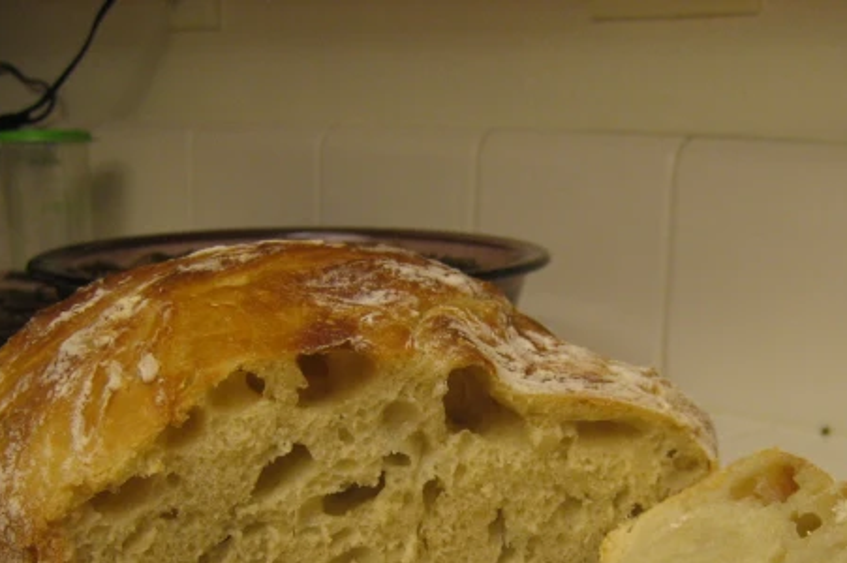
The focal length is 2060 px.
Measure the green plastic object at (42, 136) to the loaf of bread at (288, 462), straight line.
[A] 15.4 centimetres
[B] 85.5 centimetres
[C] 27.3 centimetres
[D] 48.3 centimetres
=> D
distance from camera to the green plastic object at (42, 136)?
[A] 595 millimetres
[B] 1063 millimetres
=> B
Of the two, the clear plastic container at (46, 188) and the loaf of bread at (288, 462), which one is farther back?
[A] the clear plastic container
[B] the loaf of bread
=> A
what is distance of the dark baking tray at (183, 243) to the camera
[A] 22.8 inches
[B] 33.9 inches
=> B
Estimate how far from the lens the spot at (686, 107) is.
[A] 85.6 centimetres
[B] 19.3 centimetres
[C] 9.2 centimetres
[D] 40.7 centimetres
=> A
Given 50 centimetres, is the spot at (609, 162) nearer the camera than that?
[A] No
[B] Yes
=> A
